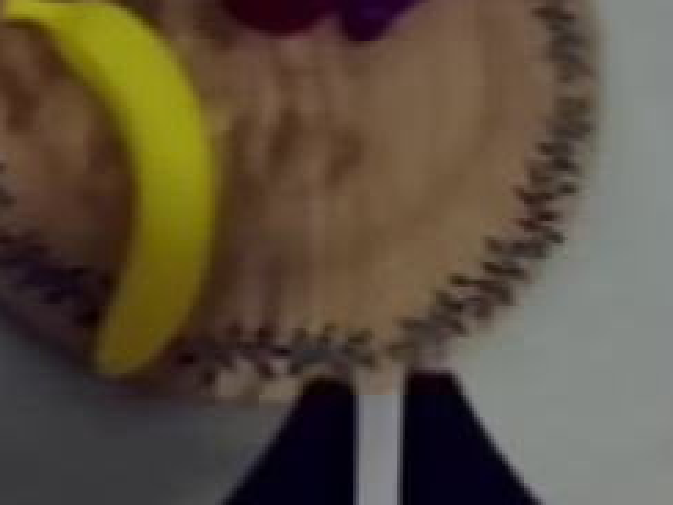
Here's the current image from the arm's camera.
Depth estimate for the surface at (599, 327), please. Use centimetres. approximately 44.9cm
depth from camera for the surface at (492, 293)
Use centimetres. approximately 42.2cm
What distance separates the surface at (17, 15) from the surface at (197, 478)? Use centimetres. approximately 18.5cm
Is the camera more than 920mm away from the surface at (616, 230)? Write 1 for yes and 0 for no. 0
